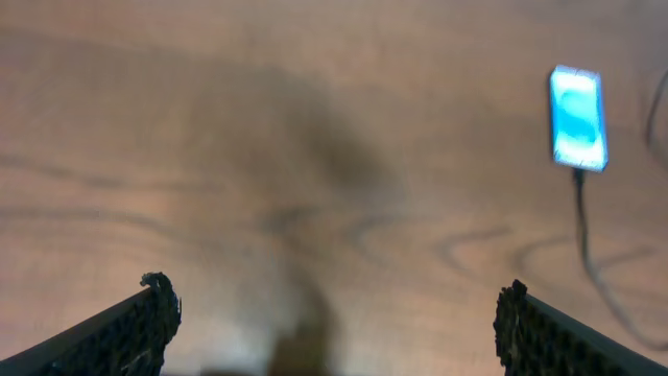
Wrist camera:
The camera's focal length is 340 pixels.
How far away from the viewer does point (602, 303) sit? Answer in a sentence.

In camera coordinates, point (602, 303) has a depth of 406 millimetres.

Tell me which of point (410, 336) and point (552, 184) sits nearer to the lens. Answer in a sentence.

Between point (552, 184) and point (410, 336), the nearer to the camera turns out to be point (410, 336).

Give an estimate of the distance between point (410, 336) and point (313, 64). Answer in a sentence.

The straight-line distance between point (410, 336) and point (313, 64) is 372 millimetres.

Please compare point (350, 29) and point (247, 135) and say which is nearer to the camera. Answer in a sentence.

Of point (350, 29) and point (247, 135), the lower depth value goes to point (247, 135).

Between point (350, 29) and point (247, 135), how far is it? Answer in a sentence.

The 3D distance between point (247, 135) and point (350, 29) comes to 230 millimetres.

